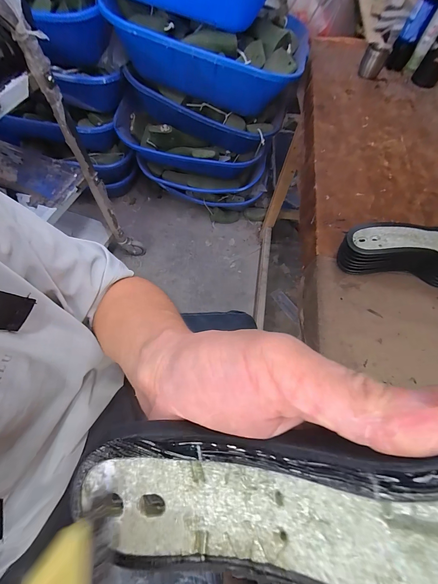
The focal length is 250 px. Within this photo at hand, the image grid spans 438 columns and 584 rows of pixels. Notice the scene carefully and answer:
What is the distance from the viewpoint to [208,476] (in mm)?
98

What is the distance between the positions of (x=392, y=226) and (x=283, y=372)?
399 mm

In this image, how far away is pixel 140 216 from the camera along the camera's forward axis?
133.4 centimetres

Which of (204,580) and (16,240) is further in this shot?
(204,580)

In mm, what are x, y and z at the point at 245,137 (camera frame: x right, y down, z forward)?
(91, -526, 861)

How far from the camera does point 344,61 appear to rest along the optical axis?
2.366ft

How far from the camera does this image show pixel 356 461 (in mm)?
80

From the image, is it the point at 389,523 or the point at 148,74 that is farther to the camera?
the point at 148,74

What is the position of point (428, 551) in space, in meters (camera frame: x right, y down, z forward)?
(0.055, 0.068, 0.067)

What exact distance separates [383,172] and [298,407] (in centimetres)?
63.6

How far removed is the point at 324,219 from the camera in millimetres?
483

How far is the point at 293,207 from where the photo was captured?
1.11 m

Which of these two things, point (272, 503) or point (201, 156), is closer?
point (272, 503)

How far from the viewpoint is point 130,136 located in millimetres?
1025

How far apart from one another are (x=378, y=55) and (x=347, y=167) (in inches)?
14.49

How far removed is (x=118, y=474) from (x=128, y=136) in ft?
3.87

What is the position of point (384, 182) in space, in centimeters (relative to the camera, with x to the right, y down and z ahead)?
(34.7, -22.9, 53.0)

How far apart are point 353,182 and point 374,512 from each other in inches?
23.02

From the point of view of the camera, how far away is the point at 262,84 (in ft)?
2.32

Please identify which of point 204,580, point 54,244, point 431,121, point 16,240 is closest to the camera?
point 16,240

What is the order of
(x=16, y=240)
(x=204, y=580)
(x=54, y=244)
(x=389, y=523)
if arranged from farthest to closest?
(x=204, y=580), (x=54, y=244), (x=16, y=240), (x=389, y=523)

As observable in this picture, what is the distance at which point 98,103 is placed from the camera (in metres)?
0.95

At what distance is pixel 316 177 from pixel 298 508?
0.57m
